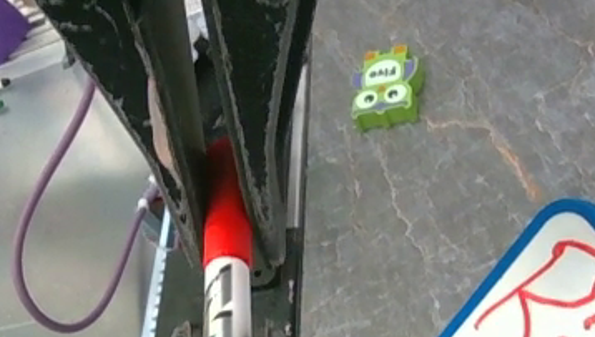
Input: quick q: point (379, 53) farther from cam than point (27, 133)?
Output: no
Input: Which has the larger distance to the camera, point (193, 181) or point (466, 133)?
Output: point (466, 133)
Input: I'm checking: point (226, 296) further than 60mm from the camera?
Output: yes
